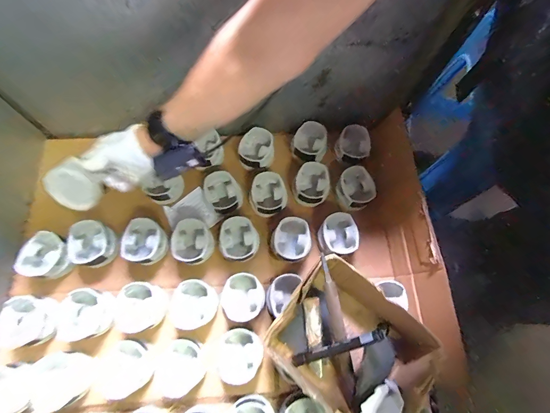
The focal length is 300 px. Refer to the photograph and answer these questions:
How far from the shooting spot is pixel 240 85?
0.34 metres

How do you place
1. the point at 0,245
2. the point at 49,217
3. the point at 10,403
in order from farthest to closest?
the point at 49,217, the point at 0,245, the point at 10,403

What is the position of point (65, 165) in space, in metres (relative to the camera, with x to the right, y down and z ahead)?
(-0.318, -0.062, 0.461)

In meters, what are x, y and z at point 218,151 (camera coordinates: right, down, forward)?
(-0.113, -0.111, 0.611)

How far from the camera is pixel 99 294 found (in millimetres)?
501

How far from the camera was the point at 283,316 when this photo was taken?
1.376 feet

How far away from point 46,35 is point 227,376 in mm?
637

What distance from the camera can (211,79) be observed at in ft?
1.13

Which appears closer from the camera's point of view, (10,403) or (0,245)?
(10,403)

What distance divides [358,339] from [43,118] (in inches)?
27.12

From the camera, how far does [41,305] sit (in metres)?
0.50

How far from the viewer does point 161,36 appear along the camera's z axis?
0.43m

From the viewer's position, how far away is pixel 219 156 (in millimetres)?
614

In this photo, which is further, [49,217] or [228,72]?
[49,217]

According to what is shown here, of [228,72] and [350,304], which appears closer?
[228,72]

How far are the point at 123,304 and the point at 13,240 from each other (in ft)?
0.81

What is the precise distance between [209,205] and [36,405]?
0.42 m

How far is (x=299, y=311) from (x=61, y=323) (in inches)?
15.61

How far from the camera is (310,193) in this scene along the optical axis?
2.035 feet

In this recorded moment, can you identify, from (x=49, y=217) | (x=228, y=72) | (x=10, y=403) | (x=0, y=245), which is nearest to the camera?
(x=228, y=72)

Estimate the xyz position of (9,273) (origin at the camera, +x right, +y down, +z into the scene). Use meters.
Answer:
(-0.468, 0.119, 0.536)

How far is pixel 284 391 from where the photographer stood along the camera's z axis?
519mm

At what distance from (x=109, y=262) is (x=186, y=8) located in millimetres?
436
